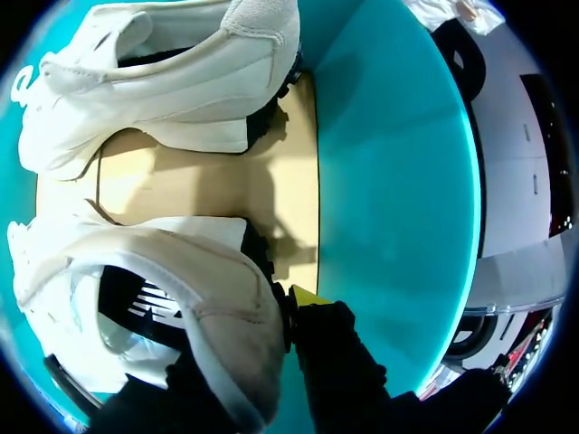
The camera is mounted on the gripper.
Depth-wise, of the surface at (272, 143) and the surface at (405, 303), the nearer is the surface at (405, 303).
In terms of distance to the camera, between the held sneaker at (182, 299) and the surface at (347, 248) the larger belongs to the surface at (347, 248).
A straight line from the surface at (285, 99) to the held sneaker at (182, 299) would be 18 cm long.
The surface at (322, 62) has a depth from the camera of 14 cm.
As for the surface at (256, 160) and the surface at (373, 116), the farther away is the surface at (256, 160).
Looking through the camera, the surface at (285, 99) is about 16 cm away.
